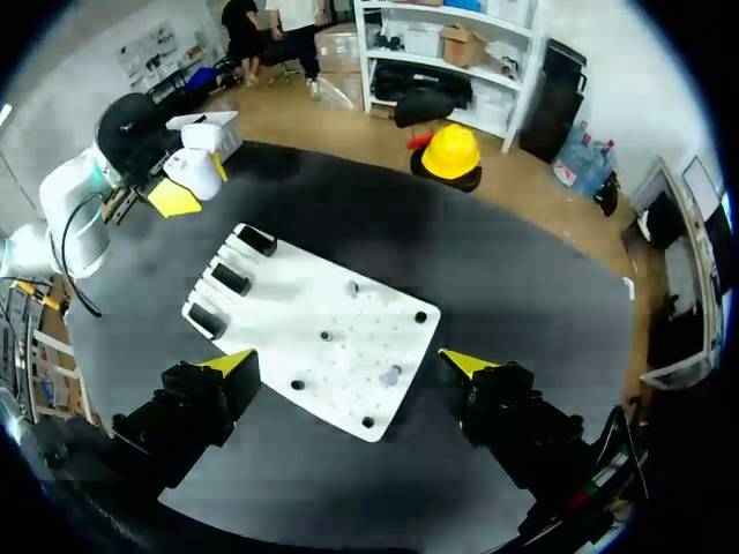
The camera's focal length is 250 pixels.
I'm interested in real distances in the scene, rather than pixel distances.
distance the spot at (422, 94) to the spot at (447, 157): 32.2cm.
distance the spot at (192, 343) to the spot at (321, 136): 172.5cm.
distance the spot at (245, 440) to the spot at (378, 335): 20.0cm.
the spot at (447, 157) distance from viewpoint: 82.9cm.
estimated depth of the spot at (245, 440): 20.7cm.
depth of the spot at (422, 94): 81.7cm.
viewer distance to the spot at (192, 343): 26.0cm.
